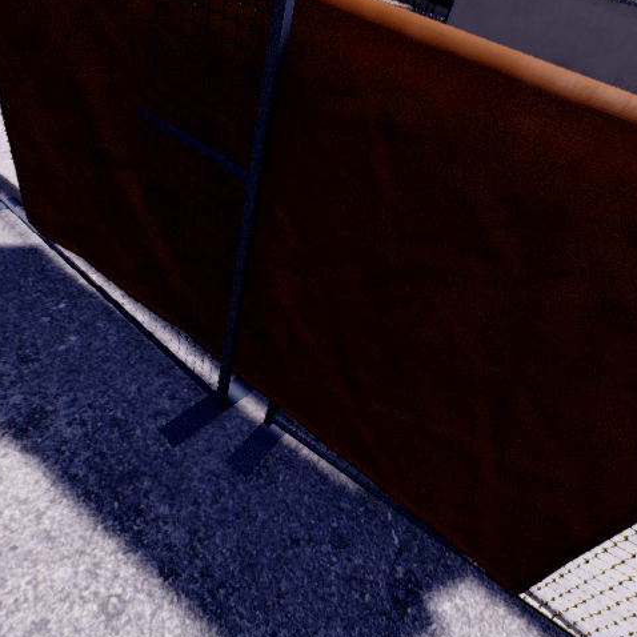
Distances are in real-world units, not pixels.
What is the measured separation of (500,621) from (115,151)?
3224mm

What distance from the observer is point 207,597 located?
2044 millimetres

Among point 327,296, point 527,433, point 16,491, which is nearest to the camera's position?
point 527,433

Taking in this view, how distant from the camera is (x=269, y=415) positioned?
2.71m

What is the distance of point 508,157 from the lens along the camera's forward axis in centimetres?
126

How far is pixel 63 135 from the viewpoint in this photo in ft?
8.10

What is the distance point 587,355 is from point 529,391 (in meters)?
0.25

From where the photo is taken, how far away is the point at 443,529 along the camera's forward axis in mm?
2148

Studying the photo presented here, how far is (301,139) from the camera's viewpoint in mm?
1623

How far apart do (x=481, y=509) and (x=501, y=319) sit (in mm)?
981

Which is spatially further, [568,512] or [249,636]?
[249,636]

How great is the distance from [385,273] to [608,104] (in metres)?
0.86

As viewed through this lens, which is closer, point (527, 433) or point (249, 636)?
point (527, 433)

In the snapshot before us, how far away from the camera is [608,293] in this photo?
1.28 m

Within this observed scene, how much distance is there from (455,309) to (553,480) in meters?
0.80

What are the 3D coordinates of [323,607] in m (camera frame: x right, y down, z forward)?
(0.03, 1.42, 2.12)

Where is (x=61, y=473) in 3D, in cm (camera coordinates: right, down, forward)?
(-135, 82, 230)

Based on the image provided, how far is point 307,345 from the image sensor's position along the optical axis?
2.14 m

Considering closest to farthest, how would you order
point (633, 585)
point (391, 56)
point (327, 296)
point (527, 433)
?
point (391, 56) → point (527, 433) → point (327, 296) → point (633, 585)

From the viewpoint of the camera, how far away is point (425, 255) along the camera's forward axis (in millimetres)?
1554

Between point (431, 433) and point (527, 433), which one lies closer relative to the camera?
point (527, 433)

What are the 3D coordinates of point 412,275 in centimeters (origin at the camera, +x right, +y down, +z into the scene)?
(36, -17, 162)

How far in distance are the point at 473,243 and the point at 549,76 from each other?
51cm
